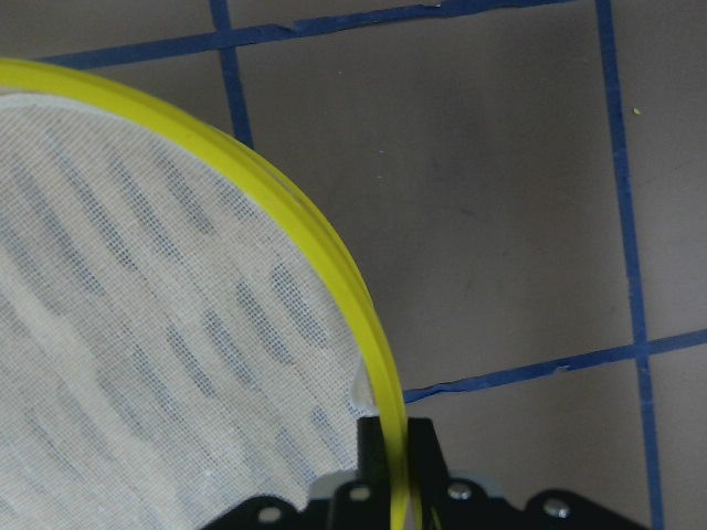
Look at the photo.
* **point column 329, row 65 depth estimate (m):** 0.304
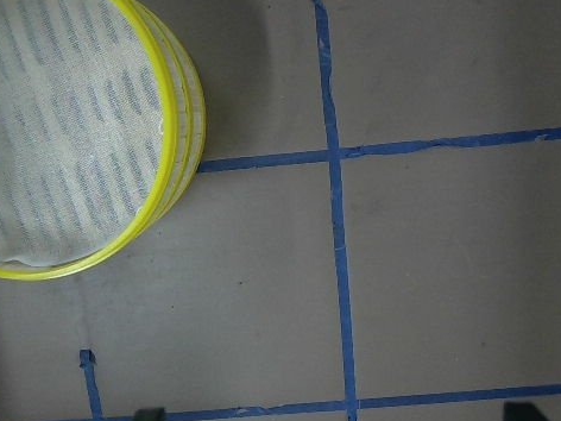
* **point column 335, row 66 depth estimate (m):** 0.463
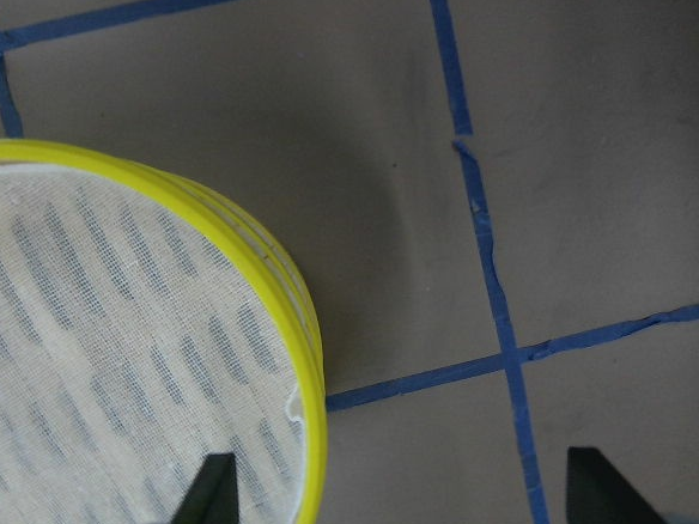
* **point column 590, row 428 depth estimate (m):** 0.339
